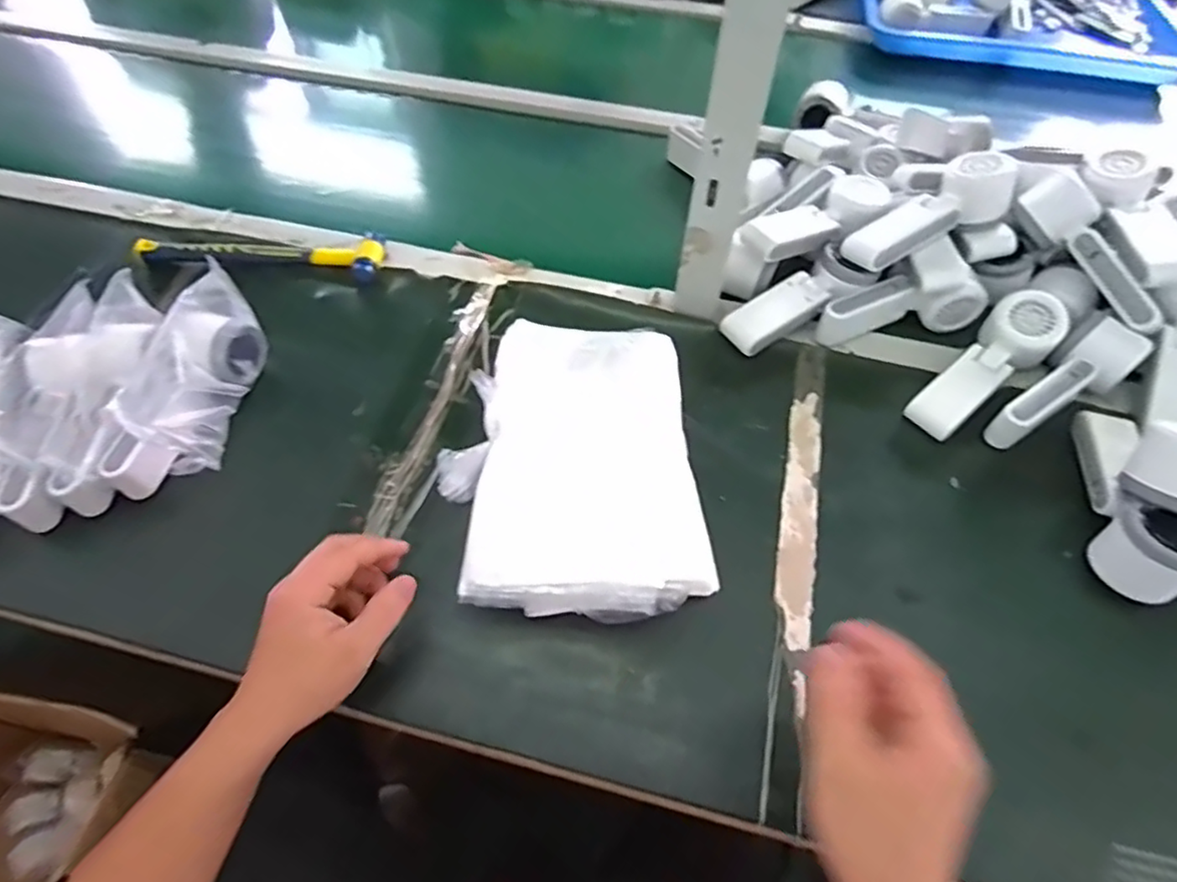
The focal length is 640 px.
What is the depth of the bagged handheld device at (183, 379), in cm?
52.4
